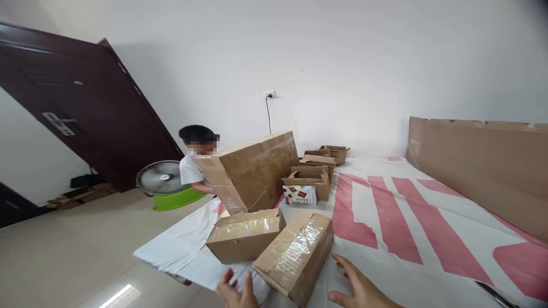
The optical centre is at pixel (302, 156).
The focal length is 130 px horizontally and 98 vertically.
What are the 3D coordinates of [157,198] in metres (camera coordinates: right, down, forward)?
(-1.987, 0.766, 1.833)

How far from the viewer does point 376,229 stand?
0.490 meters

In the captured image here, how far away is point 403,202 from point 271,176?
2.090 feet

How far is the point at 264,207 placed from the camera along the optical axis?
0.616 meters

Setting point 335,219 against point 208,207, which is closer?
point 335,219

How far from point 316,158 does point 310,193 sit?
369mm

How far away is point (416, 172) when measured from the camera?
34.46 inches

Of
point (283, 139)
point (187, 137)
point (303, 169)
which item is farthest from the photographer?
point (187, 137)

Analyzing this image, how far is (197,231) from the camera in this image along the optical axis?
616 millimetres

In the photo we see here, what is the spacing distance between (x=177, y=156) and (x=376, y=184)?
3001 mm

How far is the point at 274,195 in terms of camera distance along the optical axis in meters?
0.704

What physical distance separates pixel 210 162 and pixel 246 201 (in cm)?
22.6

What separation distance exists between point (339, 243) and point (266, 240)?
0.248 meters

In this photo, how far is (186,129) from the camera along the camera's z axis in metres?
0.950

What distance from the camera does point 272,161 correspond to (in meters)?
0.697

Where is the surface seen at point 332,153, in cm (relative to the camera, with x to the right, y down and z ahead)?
(24.3, -2.9, 108.0)

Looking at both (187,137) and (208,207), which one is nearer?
(208,207)

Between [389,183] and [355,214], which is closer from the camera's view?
[355,214]

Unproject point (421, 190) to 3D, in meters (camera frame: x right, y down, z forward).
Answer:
(0.607, 0.232, 0.681)

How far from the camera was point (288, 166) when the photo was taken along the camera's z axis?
886 millimetres

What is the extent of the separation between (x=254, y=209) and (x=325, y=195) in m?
0.333

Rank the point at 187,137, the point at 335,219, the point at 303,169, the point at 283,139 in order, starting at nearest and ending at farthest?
the point at 335,219 → the point at 303,169 → the point at 283,139 → the point at 187,137

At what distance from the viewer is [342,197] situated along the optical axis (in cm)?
69.7
